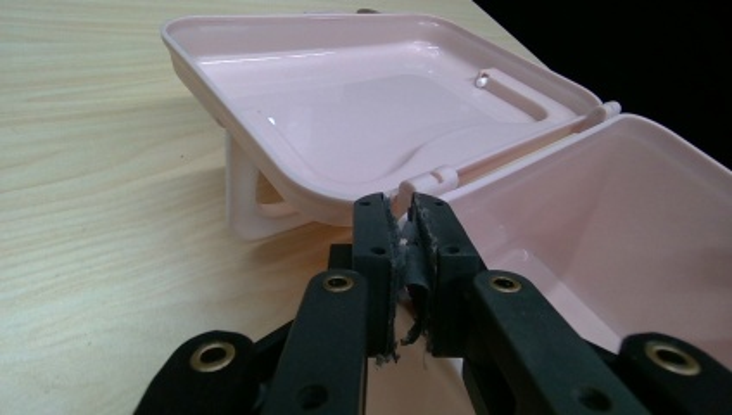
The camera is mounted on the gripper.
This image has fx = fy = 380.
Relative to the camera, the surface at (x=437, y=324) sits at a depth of 0.079 metres.
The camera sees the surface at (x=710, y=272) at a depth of 0.210 metres.
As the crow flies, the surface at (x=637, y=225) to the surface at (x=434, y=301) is 0.216 metres.
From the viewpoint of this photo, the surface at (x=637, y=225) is 0.231 metres away.
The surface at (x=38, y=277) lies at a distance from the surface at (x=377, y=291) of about 0.190 metres.
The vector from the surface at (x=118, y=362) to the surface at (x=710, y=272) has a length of 0.313 metres.
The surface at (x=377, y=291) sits 0.080 metres from the camera.
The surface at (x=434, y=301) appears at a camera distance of 0.080 metres.
